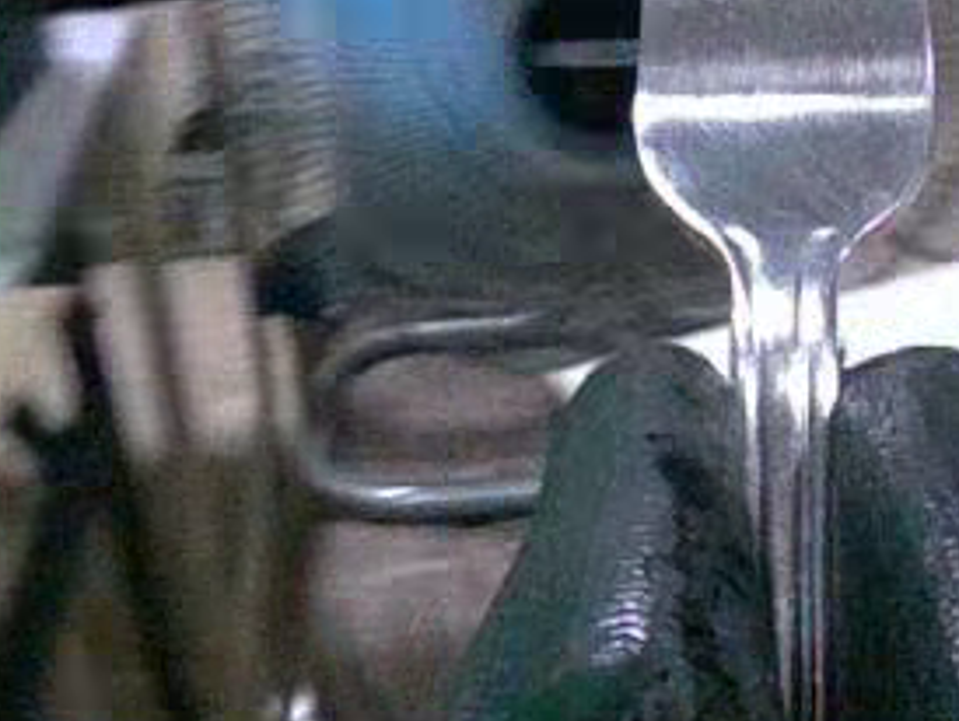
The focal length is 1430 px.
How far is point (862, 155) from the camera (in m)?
0.11
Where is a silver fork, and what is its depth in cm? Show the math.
Pixel: (785, 99)
Edge pixels: (640, 147), (926, 161)
Size in the image = √((926 - 640)² + (161 - 147)²) = 286 px
Physical size ≈ 2.2 cm
Depth = focal length · physical size / size in the image = 1430 · 2.2 / 286 = 11.0 cm
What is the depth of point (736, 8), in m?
0.11
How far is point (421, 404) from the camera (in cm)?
84.3
